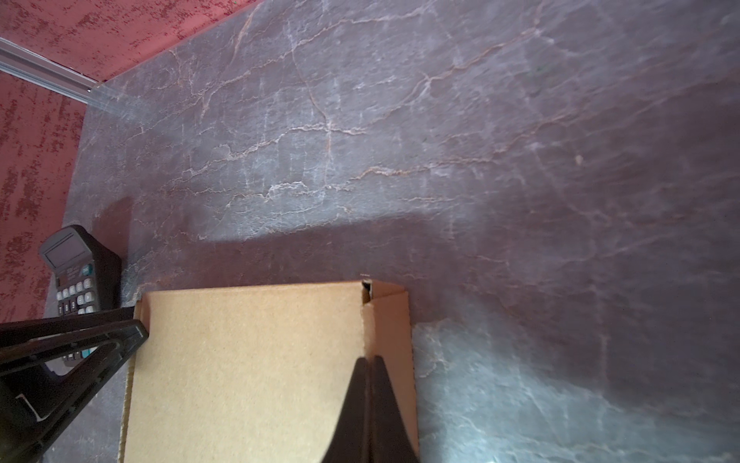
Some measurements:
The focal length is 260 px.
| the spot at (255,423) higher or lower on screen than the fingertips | lower |
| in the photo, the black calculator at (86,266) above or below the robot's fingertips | above |
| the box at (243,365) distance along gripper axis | 3.5 centimetres |
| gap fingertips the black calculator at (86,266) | 36.6 centimetres |
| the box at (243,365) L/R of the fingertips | left |
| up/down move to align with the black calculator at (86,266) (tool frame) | 8.1 centimetres down |
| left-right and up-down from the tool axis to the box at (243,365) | 6.6 centimetres left, then 4.2 centimetres down |
